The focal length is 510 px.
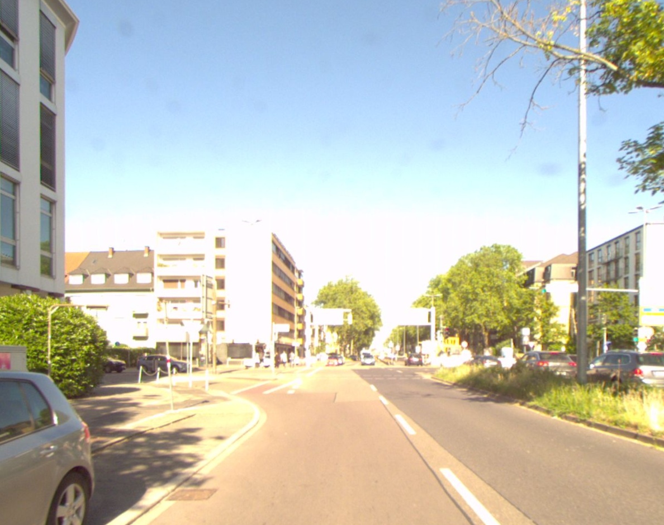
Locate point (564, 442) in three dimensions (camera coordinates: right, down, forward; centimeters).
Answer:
(422, 324, 870)

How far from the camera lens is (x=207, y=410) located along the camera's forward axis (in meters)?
14.6

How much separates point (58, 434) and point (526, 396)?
13017 mm

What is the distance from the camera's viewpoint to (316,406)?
53.0 ft

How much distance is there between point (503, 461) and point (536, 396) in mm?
7416

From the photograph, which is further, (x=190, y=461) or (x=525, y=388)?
(x=525, y=388)

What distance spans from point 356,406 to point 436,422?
170 inches

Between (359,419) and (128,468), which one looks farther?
(359,419)

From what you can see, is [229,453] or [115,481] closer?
[115,481]

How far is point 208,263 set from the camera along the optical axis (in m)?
67.6

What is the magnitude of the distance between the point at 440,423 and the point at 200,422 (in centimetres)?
591

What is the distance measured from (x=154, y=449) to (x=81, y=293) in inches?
2685

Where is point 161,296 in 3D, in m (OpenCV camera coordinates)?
(-22.41, 4.77, 67.87)

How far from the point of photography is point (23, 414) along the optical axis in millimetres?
3732

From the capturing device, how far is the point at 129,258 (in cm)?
7435

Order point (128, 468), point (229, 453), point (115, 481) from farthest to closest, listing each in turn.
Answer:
point (229, 453), point (128, 468), point (115, 481)

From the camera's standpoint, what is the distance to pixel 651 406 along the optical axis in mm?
8963

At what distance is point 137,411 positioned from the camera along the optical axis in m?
13.5

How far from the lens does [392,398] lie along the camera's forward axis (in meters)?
17.5

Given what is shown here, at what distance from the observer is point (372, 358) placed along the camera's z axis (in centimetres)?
6905

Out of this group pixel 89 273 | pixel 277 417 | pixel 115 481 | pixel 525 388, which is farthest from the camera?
pixel 89 273

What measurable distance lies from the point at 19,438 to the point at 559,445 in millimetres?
8191

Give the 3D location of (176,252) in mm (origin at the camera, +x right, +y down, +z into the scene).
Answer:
(-20409, -809, 69000)
